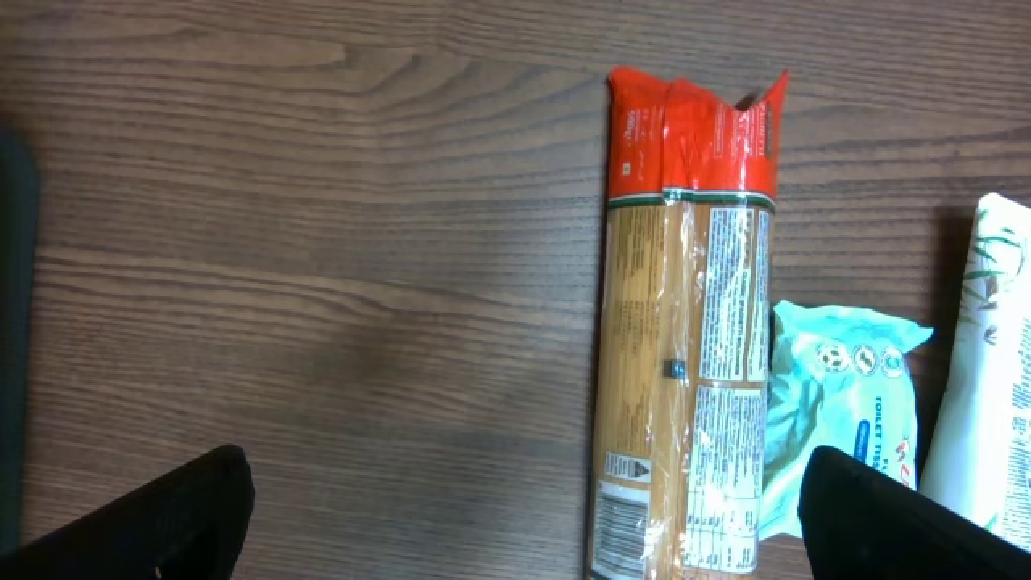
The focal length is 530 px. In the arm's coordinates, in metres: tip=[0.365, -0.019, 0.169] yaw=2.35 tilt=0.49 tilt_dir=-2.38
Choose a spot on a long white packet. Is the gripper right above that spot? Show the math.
Long white packet: pixel (975, 480)
Spot straight below the gripper: (510, 368)
Offset right in the picture ≈ 0.207 m
Offset up in the picture ≈ -0.043 m
Picture right, in the arm's axes = (cos(yaw), sin(yaw)) = (cos(2.35), sin(2.35)) = (-0.703, 0.711)
Picture up, in the arm's axes = (-sin(yaw), cos(yaw)) = (-0.711, -0.703)
Move = offset right · picture right + offset up · picture up = 0.207 · (-0.703, 0.711) + (-0.043) · (-0.711, -0.703) = (-0.115, 0.177) m
Target = tip + move = (0.365, -0.019) + (-0.115, 0.177) = (0.250, 0.158) m
Length of the move = √((-0.115)² + 0.177²) = 0.211 m
Lined up (within 0.02 m)? 0.211 ≥ 0.02, so no
